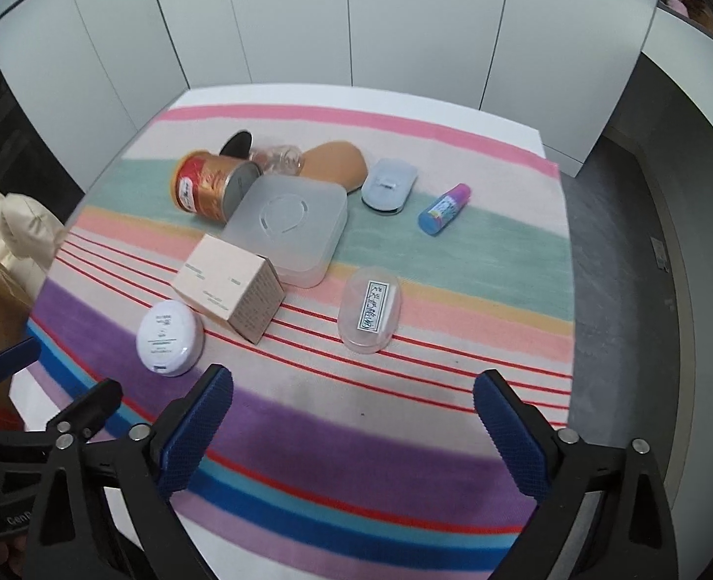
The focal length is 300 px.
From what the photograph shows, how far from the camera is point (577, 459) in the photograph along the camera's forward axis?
5.5 centimetres

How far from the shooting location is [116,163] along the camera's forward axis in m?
0.30

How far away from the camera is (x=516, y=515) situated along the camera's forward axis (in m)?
0.14

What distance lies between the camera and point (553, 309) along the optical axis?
202mm

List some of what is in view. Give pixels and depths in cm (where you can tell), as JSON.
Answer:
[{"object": "beige box", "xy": [231, 287], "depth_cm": 15.9}, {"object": "white round compact", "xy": [170, 338], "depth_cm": 18.1}, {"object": "frosted square container", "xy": [290, 225], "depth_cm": 20.7}, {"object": "clear oval case", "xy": [370, 309]}, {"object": "clear jar", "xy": [278, 158]}, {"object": "red-gold tin", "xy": [211, 186], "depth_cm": 19.6}]

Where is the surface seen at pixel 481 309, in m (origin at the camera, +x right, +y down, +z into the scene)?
(0.090, 0.014, 0.205)

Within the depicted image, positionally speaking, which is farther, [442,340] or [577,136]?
[577,136]

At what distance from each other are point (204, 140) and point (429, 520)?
1.385 feet

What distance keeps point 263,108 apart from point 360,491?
1.321 feet

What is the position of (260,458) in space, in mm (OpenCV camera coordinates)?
(-61, 108, 165)

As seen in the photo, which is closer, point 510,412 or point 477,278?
point 510,412

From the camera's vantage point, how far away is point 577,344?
0.64 meters

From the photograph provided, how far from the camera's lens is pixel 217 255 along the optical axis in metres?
0.17

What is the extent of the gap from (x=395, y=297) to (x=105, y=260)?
11.25 inches

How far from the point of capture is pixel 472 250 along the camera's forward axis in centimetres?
22.6

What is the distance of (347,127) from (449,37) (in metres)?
0.75

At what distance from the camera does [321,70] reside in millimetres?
908

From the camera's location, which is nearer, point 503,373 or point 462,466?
point 462,466
